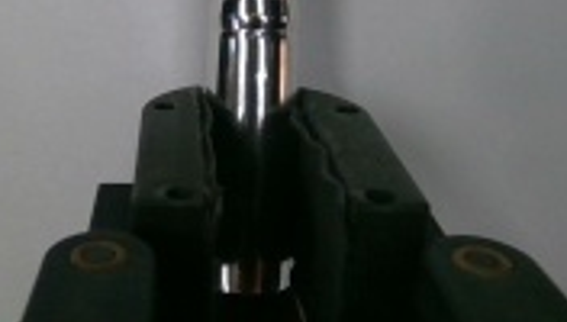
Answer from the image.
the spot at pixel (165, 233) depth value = 7 cm.
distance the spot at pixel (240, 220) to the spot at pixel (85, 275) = 3 cm.
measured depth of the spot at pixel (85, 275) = 6 cm.
